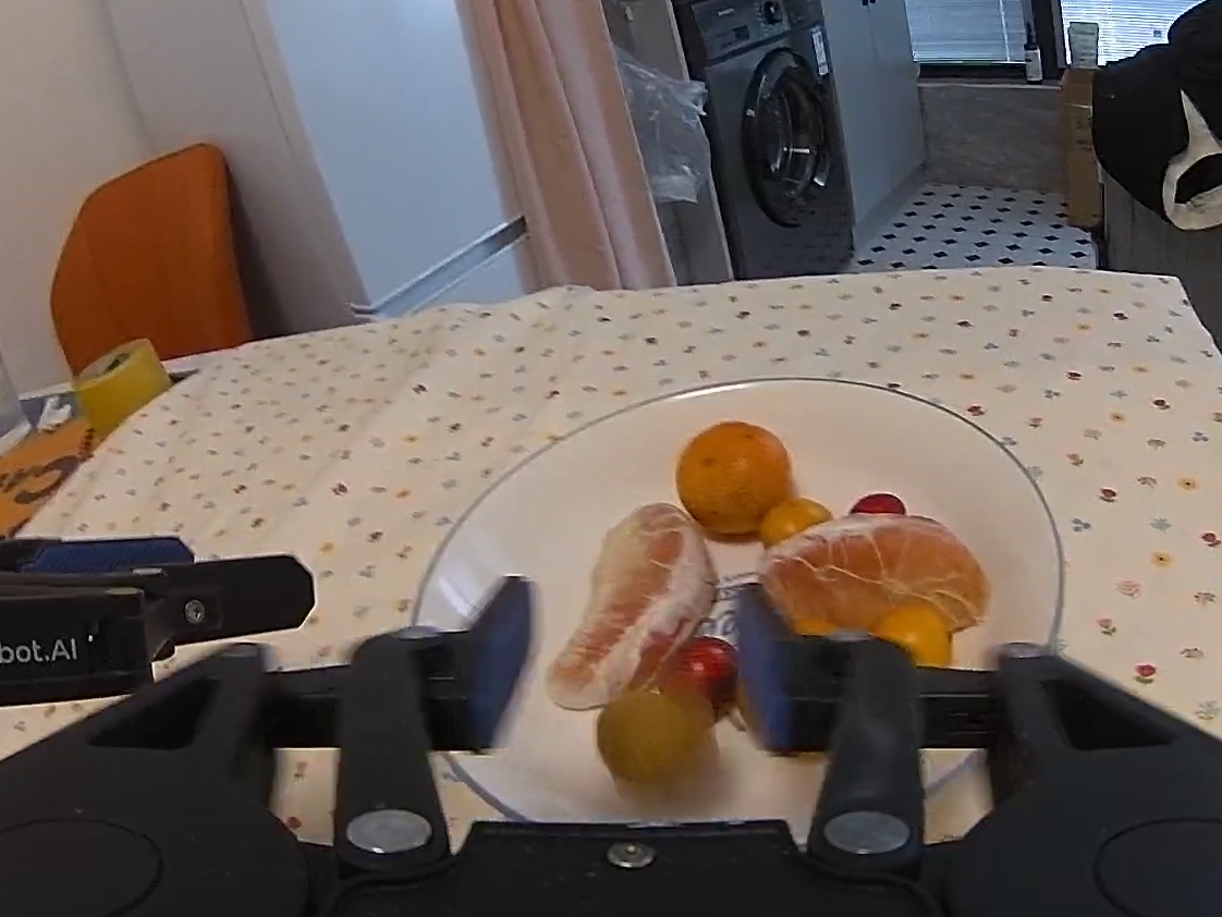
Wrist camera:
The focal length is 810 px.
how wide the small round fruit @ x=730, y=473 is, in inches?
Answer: 1.5 in
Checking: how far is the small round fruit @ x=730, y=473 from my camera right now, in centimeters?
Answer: 28.3 cm
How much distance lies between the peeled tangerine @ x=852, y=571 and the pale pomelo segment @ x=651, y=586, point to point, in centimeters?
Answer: 6.5 cm
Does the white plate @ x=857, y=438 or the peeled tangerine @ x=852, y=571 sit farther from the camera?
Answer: the white plate
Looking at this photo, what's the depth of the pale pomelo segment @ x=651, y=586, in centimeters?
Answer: 26.0 cm
